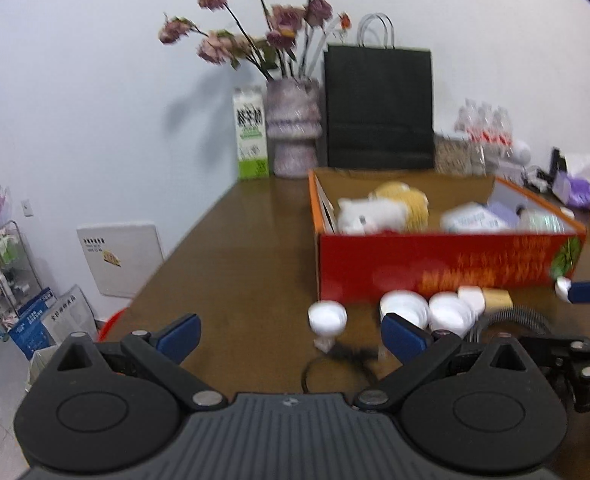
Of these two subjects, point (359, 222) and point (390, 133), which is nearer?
point (359, 222)

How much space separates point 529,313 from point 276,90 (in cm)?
62.0

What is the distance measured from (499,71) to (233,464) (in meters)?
0.985

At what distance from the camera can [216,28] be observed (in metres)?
0.607

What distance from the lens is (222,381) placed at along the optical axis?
175 mm

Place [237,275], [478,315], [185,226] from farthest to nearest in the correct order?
[185,226] → [237,275] → [478,315]

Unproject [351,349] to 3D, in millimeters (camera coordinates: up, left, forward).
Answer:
(-81, -42, 195)

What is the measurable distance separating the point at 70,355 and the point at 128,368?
22 millimetres

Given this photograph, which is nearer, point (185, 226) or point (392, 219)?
point (392, 219)

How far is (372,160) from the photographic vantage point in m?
0.633

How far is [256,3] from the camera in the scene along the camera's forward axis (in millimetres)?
569

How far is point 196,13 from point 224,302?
81.1 centimetres

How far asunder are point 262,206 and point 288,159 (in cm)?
21.7

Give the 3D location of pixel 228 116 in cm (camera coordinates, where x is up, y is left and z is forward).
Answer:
(34.5, 18.3, 72.3)

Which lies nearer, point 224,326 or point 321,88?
point 224,326

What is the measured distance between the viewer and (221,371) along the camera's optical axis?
183mm

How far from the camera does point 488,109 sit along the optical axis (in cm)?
61.8

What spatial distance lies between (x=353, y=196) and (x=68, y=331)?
4.362ft

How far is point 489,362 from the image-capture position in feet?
0.216

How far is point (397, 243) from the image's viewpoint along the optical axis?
20.4 cm

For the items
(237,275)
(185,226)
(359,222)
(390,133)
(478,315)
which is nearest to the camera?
(478,315)

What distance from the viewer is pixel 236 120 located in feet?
2.058

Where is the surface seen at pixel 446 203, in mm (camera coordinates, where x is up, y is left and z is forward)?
(61, -251, 418)
